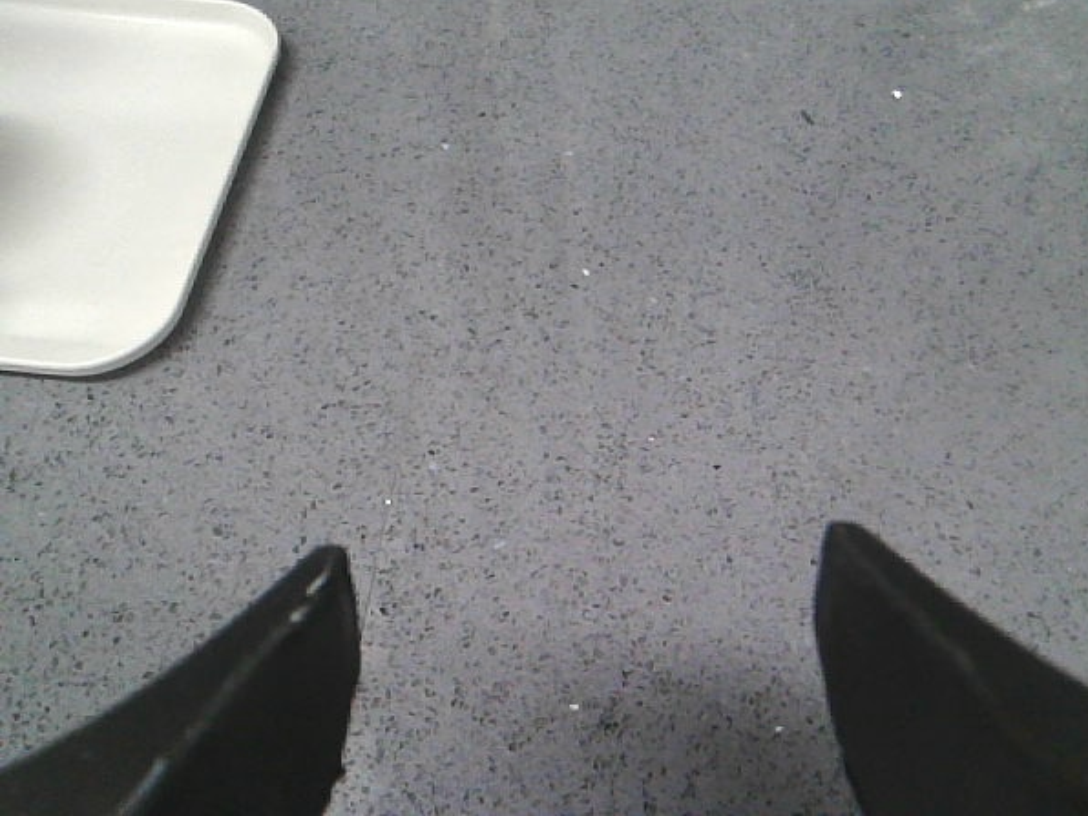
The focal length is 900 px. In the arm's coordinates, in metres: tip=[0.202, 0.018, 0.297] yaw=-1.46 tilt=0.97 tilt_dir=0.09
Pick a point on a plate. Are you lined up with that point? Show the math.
Plate: pixel (132, 90)
Going straight down, the gripper lands: below the picture
Error right in the picture: about -0.210 m
Error up in the picture: about 0.309 m
Picture right, in the arm's axes = (cos(yaw), sin(yaw)) = (cos(-1.46), sin(-1.46)) = (0.111, -0.994)
Picture up, in the arm's axes = (-sin(yaw), cos(yaw)) = (0.994, 0.111)
Move = error right * picture right + error up * picture up = -0.210 * (0.111, -0.994) + 0.309 * (0.994, 0.111) = (0.284, 0.243) m
New position = tip + move = (0.202, 0.018) + (0.284, 0.243) = (0.486, 0.261) m
Length of the move = sqrt(0.284^2 + 0.243^2) = 0.374 m
Lined up (within 0.02 m)? 0.374 >= 0.02, so no
